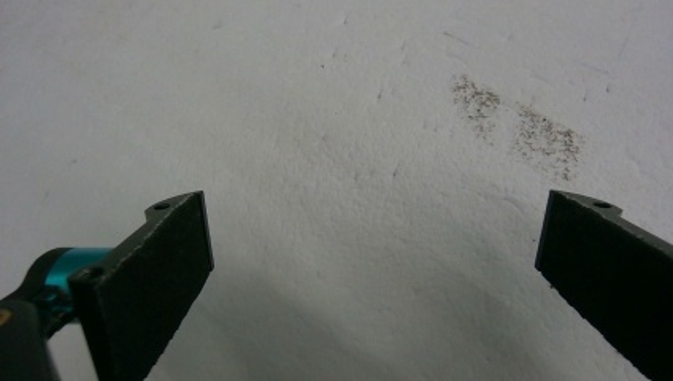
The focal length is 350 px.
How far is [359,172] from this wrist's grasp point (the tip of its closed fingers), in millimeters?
17

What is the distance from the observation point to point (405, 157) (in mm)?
125

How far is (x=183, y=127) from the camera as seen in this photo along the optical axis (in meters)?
0.133

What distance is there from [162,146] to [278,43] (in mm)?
64

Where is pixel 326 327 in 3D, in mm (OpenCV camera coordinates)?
(-3, 42, 104)

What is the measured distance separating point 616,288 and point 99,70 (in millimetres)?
188

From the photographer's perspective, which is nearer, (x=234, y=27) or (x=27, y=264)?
(x=27, y=264)

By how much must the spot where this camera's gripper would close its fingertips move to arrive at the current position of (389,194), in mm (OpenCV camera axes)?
(10, -5, 7)

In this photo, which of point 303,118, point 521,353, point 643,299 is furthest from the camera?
point 303,118

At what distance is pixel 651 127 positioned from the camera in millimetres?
126

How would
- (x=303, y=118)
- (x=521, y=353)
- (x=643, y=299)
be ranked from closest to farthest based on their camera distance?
(x=643, y=299), (x=521, y=353), (x=303, y=118)

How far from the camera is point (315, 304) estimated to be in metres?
0.107

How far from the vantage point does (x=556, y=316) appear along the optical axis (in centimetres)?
10.3

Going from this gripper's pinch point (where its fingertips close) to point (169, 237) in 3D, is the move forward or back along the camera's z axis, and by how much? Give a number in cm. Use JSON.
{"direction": "back", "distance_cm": 4.2}

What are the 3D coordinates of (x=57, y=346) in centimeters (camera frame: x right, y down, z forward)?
(-7.5, 4.2, 9.2)

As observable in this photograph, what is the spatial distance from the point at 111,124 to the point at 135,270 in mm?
100

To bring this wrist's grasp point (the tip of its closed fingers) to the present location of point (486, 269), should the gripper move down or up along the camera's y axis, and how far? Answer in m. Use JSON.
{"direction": "down", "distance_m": 0.019}

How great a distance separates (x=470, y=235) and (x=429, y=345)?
0.037 m

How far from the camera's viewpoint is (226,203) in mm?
121

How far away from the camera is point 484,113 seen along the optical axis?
131mm

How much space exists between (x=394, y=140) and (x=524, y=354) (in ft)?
0.260

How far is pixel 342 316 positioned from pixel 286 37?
4.55 inches

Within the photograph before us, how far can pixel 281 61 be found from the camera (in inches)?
5.66

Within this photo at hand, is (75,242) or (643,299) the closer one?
(643,299)

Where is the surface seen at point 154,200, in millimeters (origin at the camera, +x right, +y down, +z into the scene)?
(-64, 4, 122)

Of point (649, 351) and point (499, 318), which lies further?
point (499, 318)

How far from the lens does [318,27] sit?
15.0cm
